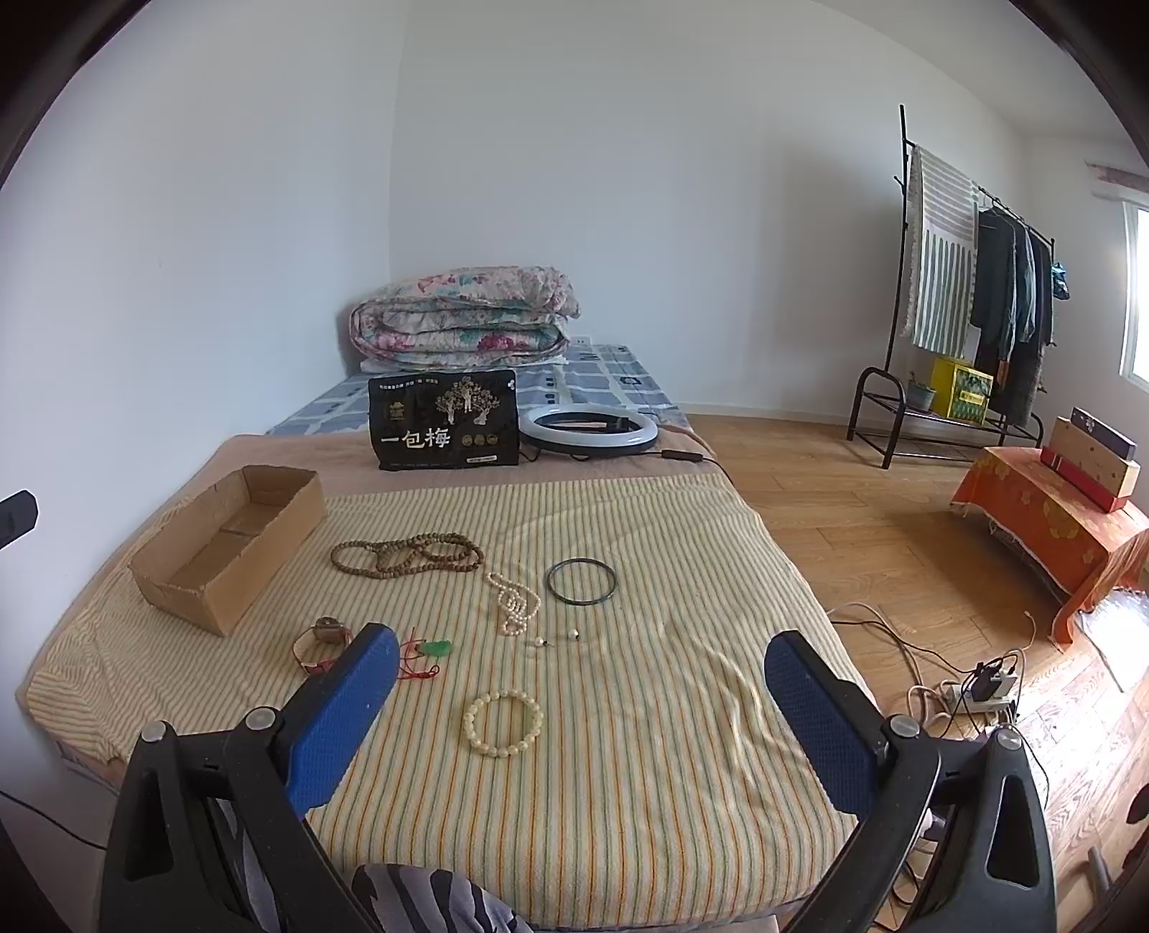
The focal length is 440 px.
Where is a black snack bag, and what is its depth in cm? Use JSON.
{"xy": [429, 419], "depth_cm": 64.5}
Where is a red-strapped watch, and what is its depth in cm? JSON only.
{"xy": [329, 629], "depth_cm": 34.0}
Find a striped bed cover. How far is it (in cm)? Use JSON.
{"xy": [668, 798], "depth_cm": 24.4}
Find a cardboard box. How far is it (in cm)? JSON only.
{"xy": [221, 549], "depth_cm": 43.8}
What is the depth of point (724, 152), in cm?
138.8
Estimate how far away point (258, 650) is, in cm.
32.4
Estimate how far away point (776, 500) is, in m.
1.297
